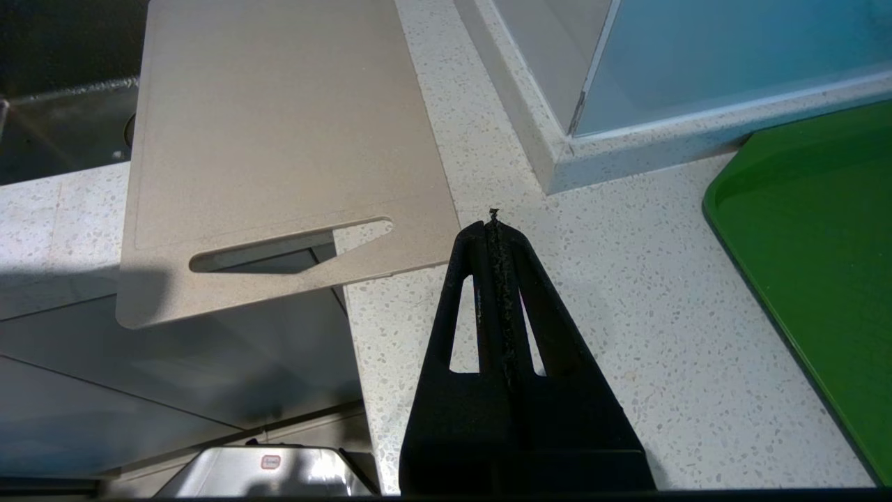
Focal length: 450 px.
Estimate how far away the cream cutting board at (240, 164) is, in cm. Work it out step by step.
True size ≈ 26.8 cm
Edge pixels: (131, 164), (442, 164)
Size in the image = 442 − 131 = 311 px
Depth = focal length × true size ÷ size in the image = 450 × 26.8 ÷ 311 = 38.8 cm
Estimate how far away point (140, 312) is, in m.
0.32
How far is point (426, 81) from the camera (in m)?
0.43
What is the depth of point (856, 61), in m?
0.36
